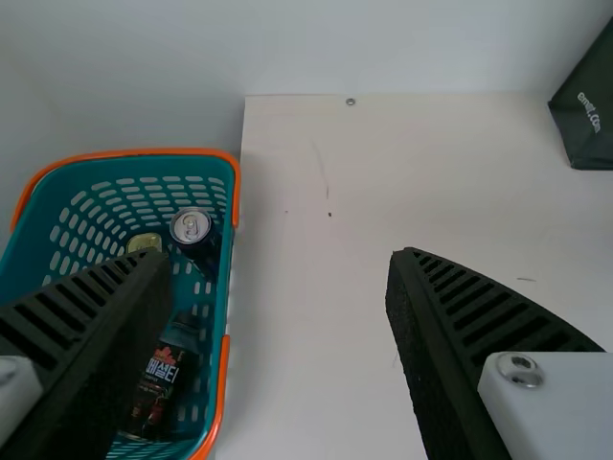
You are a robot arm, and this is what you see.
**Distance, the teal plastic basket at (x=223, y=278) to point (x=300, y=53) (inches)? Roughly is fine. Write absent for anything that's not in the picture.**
About 14 in apart.

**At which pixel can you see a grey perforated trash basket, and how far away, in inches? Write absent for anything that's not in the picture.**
absent

